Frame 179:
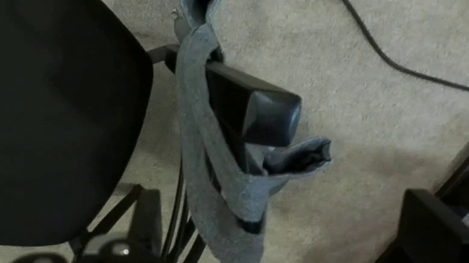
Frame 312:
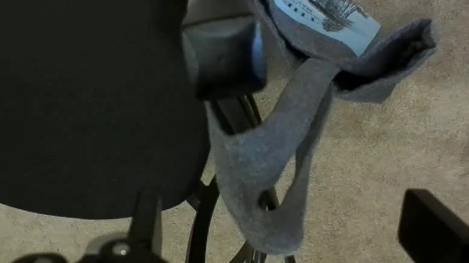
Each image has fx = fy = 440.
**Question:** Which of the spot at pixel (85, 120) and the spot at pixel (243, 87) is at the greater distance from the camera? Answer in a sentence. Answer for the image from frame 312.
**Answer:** It would be the spot at pixel (85, 120).

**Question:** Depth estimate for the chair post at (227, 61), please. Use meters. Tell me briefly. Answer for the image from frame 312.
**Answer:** About 0.14 metres.

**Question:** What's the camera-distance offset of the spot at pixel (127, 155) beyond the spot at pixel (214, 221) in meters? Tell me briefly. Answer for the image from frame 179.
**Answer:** Close to 0.43 metres.

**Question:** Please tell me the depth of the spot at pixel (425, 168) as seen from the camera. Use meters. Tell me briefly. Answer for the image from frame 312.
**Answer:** Roughly 1.09 metres from the viewpoint.

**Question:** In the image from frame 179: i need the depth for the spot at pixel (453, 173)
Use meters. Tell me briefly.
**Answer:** Somewhere near 1.15 metres.

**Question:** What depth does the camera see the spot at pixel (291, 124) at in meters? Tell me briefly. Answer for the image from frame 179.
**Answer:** Close to 0.20 metres.

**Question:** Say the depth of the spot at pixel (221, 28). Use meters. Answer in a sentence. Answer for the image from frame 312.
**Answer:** The depth is 0.14 metres.

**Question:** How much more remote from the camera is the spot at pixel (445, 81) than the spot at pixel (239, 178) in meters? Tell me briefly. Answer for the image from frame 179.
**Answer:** Roughly 0.88 metres farther from the camera.

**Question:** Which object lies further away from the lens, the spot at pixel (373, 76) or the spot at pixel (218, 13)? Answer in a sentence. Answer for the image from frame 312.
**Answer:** I think the spot at pixel (373, 76).

